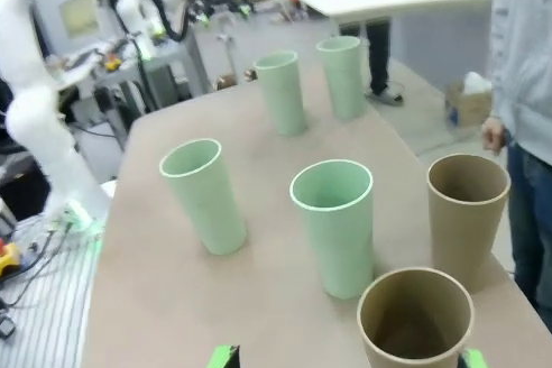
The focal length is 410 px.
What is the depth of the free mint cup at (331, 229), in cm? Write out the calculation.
Real size: about 16.4 cm
Opposite edges: (331, 161), (331, 295)
Size in the image = 295 - 161 = 134 px
Distance from the camera = focal length * real size / size in the image = 410 * 16.4 / 134 = 50.2 cm
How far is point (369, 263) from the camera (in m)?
0.479
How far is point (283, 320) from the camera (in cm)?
50.5
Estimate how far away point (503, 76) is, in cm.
67.2
